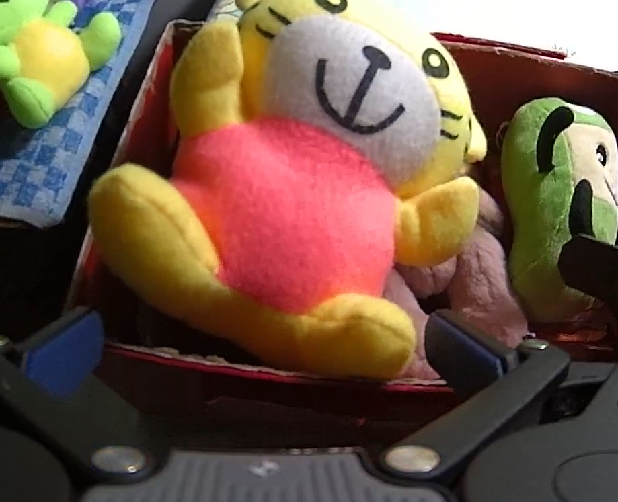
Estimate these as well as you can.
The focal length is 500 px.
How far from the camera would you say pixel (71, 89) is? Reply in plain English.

The image puts pixel (71, 89) at a depth of 15.5 inches.

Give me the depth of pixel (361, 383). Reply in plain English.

The depth of pixel (361, 383) is 6.5 inches.

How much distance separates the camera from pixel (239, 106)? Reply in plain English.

The distance from the camera to pixel (239, 106) is 7.1 inches.

